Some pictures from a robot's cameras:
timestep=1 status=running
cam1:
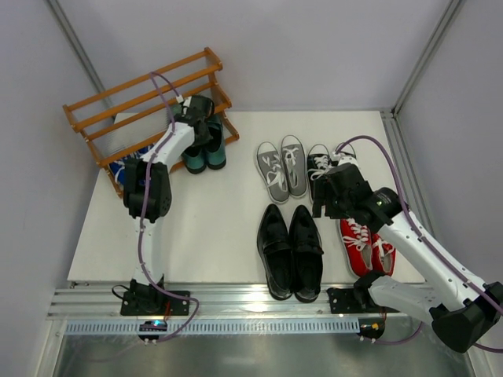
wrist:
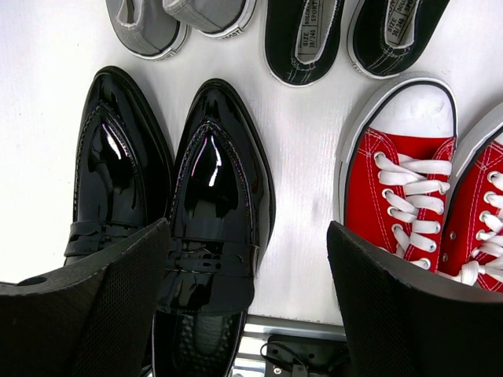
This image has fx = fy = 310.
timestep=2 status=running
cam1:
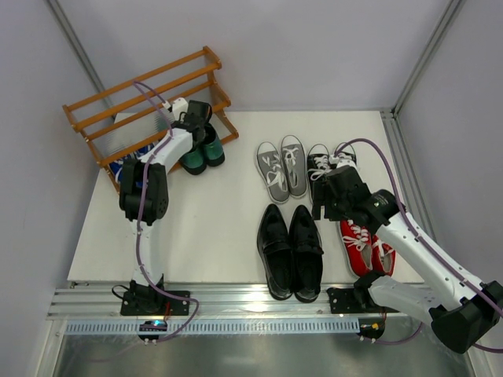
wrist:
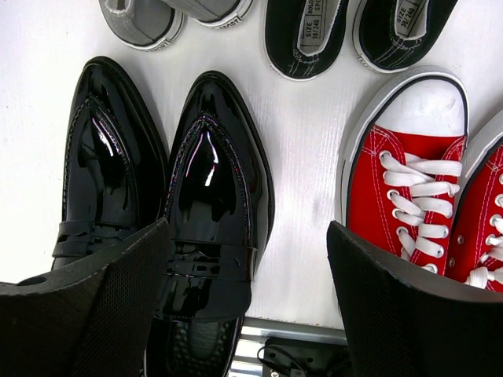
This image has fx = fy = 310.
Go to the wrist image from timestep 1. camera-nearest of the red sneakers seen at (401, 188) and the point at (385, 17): The point at (385, 17).
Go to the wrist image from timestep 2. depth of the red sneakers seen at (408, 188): 238 mm.
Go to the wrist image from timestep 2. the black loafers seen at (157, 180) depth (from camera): 278 mm.
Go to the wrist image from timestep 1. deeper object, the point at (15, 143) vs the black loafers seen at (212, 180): The point at (15, 143).
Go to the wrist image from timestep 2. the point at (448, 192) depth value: 227 mm.
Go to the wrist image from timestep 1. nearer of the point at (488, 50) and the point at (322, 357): The point at (488, 50).
